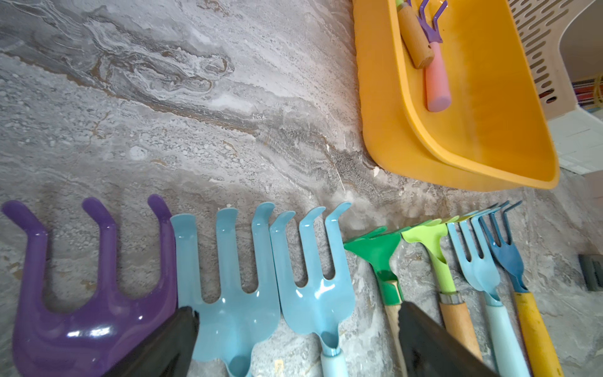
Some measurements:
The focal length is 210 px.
**Question:** how far forward along the gripper's pointing direction is the pink handle relative to the finger tips
Give it in mm.
**Answer:** roughly 241 millimeters

**Question:** sideways + vertical offset from gripper axis to the pink handle
Give it in mm.
**Answer:** right by 180 millimeters / up by 89 millimeters

